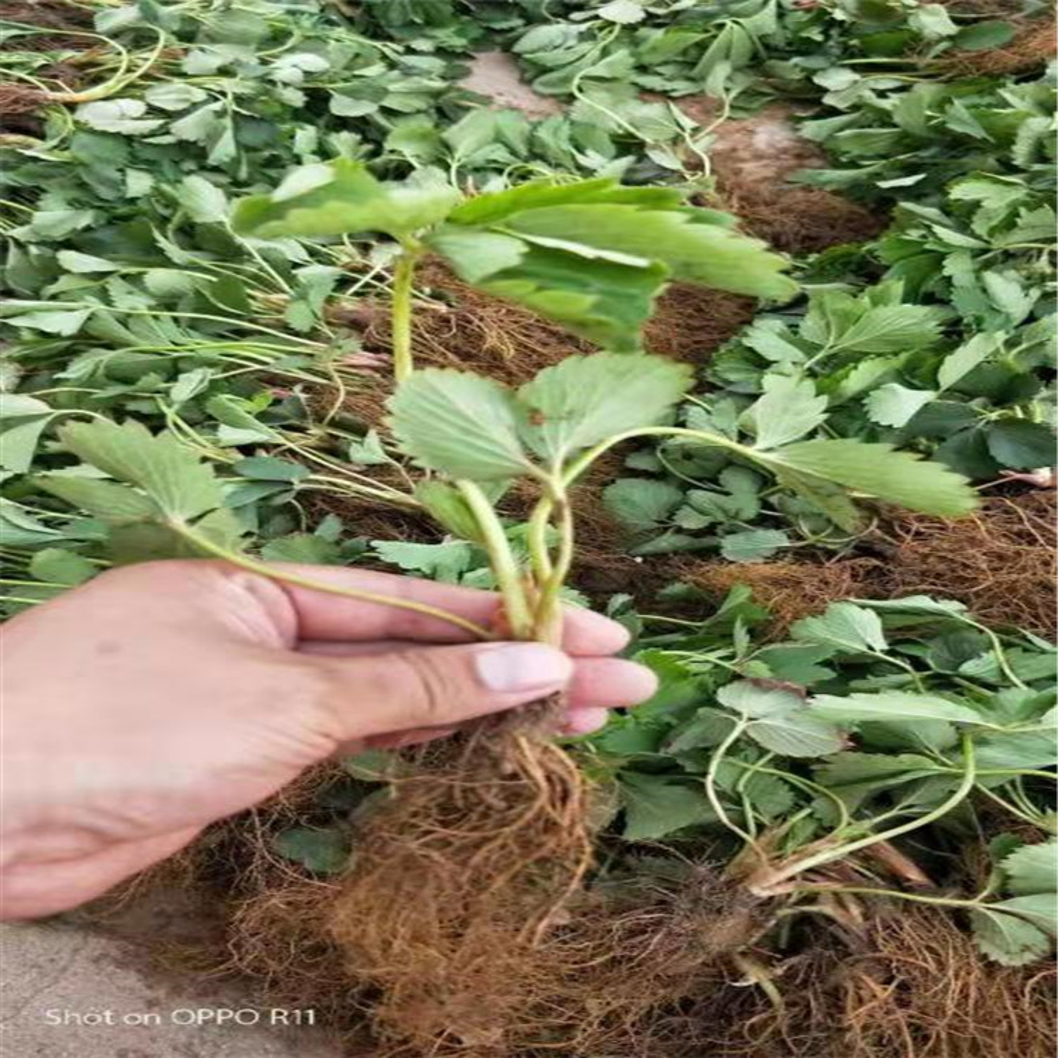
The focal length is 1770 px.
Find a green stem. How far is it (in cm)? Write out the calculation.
Pixel: (322, 584)
Endpoints: (169, 525), (494, 638)
Size in the image = sqrt((494 - 169)^2 + (638 - 525)^2) = 344 px
True size: about 7.6 cm
Distance = focal length * true size / size in the image = 1770 * 7.6 / 344 = 39.1 cm
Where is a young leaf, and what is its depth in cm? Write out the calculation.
Pixel: (665, 243)
Endpoints: (507, 217), (794, 285)
Size in the image = sqrt((794 - 507)^2 + (285 - 217)^2) = 295 px
True size: about 6.0 cm
Distance = focal length * true size / size in the image = 1770 * 6.0 / 295 = 36.0 cm
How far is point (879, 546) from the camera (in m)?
0.552
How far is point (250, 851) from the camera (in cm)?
50.5
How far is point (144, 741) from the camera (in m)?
0.377
